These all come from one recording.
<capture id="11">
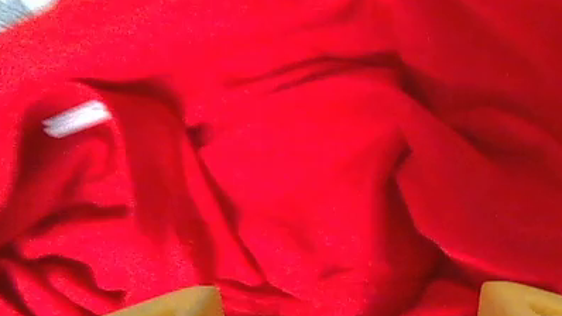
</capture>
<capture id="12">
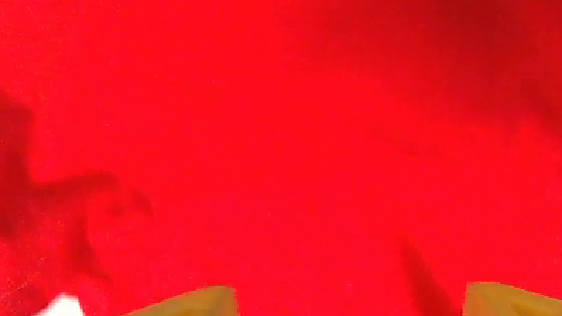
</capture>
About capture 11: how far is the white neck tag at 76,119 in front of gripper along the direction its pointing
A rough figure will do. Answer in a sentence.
Along the tool axis, the white neck tag at 76,119 sits beyond the tool tip by 12 cm.

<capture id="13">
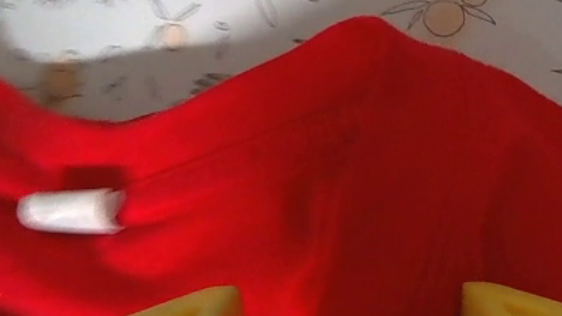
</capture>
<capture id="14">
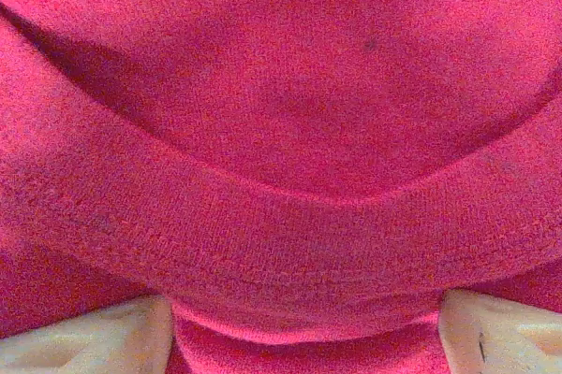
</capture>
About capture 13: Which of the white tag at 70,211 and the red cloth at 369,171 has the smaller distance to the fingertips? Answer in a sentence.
Checking the white tag at 70,211 against the red cloth at 369,171, the one nearer my gripper is the red cloth.

